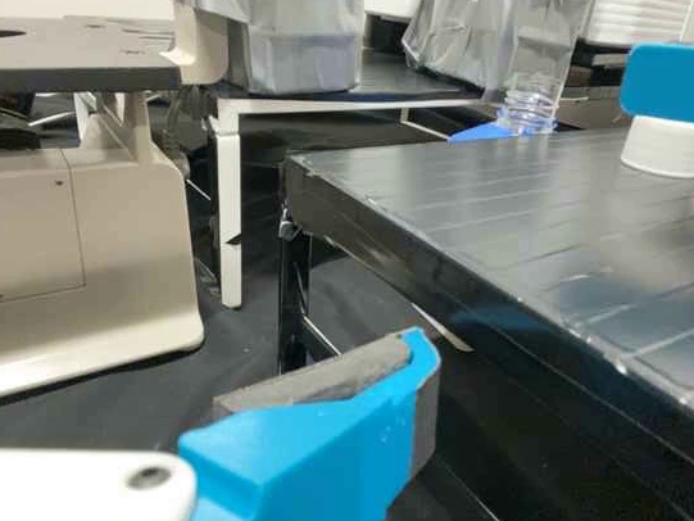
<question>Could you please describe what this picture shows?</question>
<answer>A gripper's jaws are seen close up beside a shiny black table, with lined containers on another table and a pale machine-like base in the background.</answer>
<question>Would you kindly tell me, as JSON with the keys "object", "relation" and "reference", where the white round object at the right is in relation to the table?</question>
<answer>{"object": "white round object", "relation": "on", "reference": "black table"}</answer>
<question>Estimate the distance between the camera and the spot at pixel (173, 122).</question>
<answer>Close to 0.378 m.</answer>
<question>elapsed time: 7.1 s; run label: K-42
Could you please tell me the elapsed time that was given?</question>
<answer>The elapsed time given is 7.1 s.</answer>
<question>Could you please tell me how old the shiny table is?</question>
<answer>I'm sorry, but the table's age can't be told from this photo.</answer>
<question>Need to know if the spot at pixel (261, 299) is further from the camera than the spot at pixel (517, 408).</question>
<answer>yes</answer>
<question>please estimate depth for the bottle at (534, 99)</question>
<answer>Roughly 0.353 m from the viewpoint.</answer>
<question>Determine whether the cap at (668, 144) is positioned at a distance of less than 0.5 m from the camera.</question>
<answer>yes</answer>
